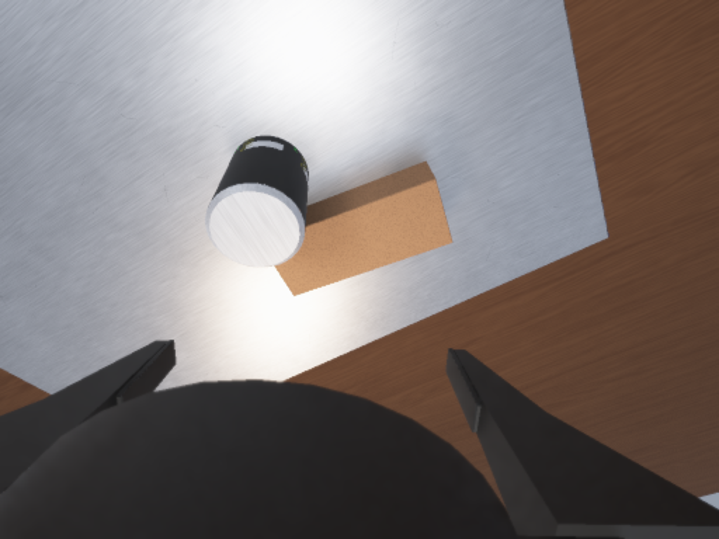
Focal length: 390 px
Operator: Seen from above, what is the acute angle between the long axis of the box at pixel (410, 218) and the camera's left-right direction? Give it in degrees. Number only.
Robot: 20
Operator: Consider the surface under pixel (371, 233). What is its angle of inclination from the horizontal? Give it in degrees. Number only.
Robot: 0
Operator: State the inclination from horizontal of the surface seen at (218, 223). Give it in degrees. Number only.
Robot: 0
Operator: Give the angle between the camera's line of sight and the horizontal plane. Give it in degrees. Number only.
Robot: 52
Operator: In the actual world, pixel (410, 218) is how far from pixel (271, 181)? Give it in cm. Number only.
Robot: 14.6
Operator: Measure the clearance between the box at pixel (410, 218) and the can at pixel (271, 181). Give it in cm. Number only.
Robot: 1.0
